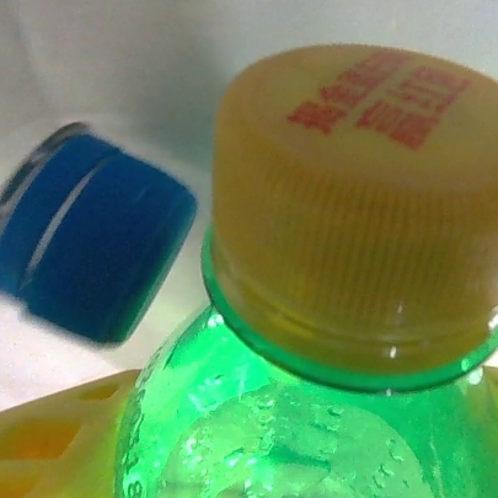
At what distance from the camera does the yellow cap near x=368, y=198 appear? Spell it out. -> five centimetres
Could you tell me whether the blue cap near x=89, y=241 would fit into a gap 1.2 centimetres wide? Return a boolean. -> false
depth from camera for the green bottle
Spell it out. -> six centimetres
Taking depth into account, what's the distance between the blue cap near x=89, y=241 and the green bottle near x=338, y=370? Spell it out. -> four centimetres
